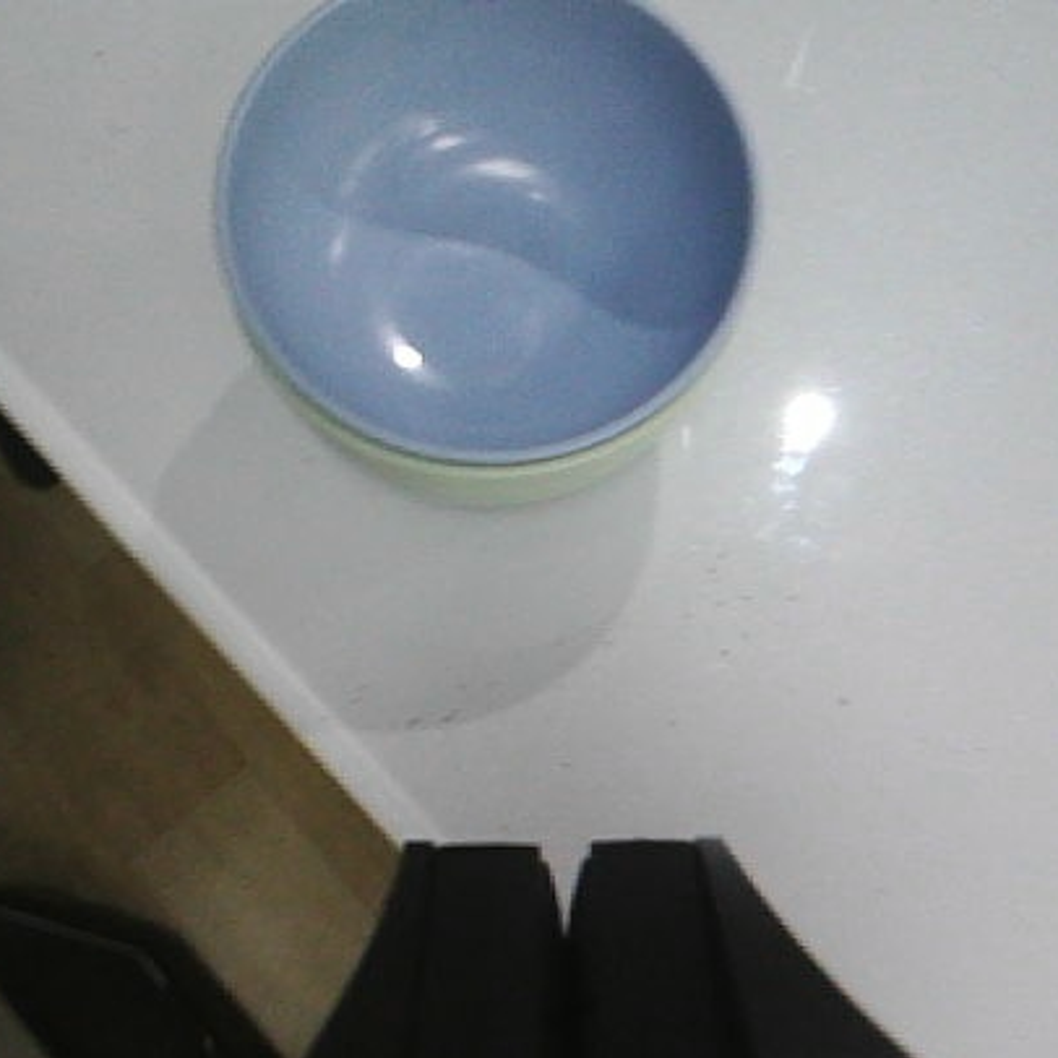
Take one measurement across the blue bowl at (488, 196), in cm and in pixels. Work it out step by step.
Real size ≈ 13.2 cm
Edges: (220, 233), (749, 233)
Size in the image = 749 - 220 = 529 px
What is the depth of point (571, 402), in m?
0.359
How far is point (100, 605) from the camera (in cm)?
116.0
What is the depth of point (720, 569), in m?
0.365
